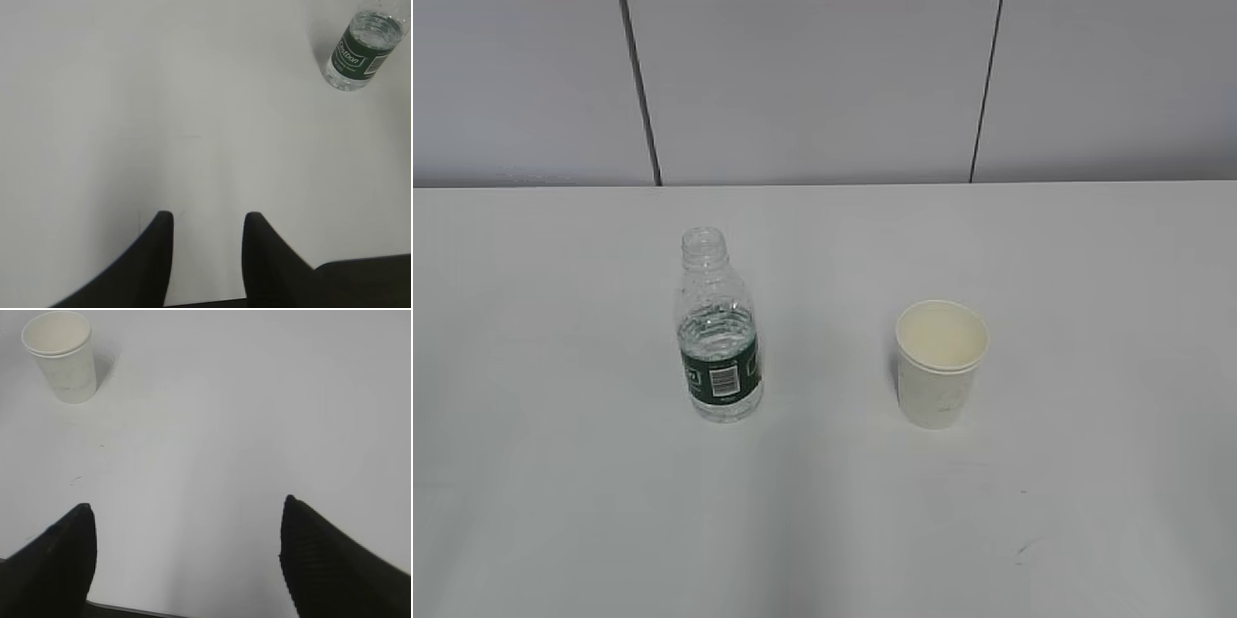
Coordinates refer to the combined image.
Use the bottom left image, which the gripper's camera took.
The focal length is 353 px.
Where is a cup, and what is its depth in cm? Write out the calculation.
Location: (62, 356)
Edge pixels: (42, 370), (91, 339)
Size in the image = sqrt((91 - 42)^2 + (370 - 339)^2) = 58 px
Physical size: about 6.4 cm
Depth = focal length * physical size / size in the image = 353 * 6.4 / 58 = 39.0 cm
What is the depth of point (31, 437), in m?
0.404
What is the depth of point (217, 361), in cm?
49.1
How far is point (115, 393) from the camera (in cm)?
44.9
